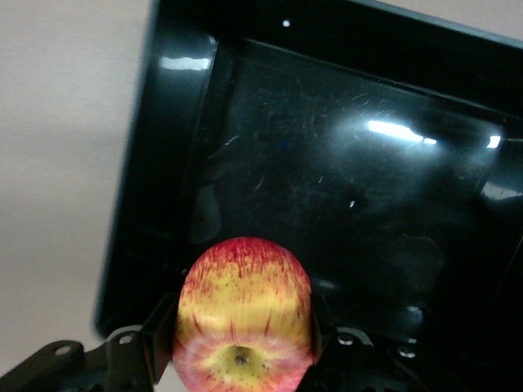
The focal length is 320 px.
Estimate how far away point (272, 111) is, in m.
0.27
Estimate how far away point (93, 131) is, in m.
0.28
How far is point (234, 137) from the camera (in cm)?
27.2
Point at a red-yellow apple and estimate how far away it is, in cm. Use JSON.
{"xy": [243, 334], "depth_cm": 12.1}
